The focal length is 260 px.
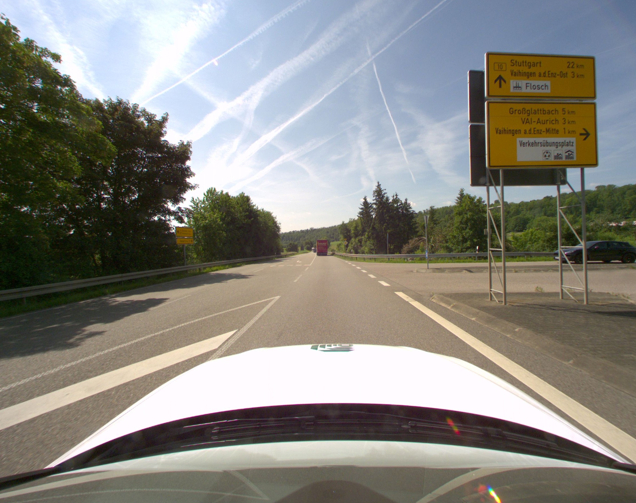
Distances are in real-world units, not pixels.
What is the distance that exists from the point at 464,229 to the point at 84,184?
3147cm

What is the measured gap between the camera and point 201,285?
1231 centimetres

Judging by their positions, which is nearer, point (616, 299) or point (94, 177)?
point (616, 299)

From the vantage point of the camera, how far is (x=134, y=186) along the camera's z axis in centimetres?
1657

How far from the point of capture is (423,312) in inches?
233

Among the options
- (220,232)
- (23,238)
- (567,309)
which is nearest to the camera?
(567,309)

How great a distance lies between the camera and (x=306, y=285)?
408 inches

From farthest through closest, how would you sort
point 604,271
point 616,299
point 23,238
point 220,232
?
point 220,232, point 604,271, point 23,238, point 616,299

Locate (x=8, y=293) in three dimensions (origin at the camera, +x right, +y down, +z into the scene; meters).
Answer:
(-9.29, 1.25, 8.25)

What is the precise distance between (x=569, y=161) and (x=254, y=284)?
35.0 ft

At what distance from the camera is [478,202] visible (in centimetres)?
2779

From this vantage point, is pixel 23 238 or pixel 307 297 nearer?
pixel 307 297

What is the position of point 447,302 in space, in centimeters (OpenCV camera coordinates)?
(326, 126, 643)

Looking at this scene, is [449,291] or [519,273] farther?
[519,273]

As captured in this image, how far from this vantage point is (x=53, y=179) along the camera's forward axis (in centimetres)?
1171

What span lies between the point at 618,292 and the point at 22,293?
18.7 metres

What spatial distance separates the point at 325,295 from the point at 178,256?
15.5m

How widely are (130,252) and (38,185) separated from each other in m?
5.63

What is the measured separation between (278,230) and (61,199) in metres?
51.2

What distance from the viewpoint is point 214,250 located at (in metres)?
30.1

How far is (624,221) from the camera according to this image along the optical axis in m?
55.0

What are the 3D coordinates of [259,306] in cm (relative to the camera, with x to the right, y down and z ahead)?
(-151, 142, 694)

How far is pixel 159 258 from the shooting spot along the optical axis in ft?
60.0
